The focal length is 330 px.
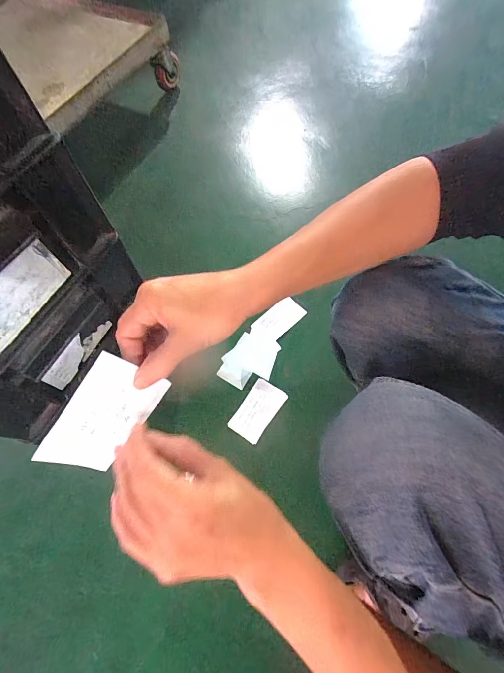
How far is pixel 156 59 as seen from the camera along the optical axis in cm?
91.3

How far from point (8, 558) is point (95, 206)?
1.927 ft

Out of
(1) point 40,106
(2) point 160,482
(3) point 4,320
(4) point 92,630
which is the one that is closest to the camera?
(2) point 160,482

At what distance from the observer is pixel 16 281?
11.29 inches

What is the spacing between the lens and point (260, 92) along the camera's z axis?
1.01m

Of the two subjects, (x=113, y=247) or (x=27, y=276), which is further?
(x=113, y=247)

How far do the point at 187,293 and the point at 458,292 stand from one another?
0.24 metres

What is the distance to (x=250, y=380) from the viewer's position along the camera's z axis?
2.084 ft

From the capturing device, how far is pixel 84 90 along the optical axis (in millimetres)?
816

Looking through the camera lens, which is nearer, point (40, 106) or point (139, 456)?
point (139, 456)

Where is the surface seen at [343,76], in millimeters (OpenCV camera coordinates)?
(289, -823, 1043)

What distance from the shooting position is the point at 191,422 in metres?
0.59

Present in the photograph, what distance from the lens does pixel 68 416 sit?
253 mm

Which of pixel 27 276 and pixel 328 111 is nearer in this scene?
pixel 27 276

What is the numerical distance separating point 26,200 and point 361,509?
0.34m

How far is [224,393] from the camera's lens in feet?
2.05

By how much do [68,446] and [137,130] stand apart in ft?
3.15

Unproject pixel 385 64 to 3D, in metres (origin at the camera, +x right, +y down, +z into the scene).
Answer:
(0.424, -0.866, 1.051)

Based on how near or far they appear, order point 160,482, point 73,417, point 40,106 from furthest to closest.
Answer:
point 40,106 → point 73,417 → point 160,482

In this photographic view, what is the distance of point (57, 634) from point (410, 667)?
527 millimetres

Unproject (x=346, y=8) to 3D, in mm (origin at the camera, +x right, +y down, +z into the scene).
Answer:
(384, -1337, 1345)

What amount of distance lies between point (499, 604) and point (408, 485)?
9.7 centimetres

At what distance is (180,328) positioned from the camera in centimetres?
23.6
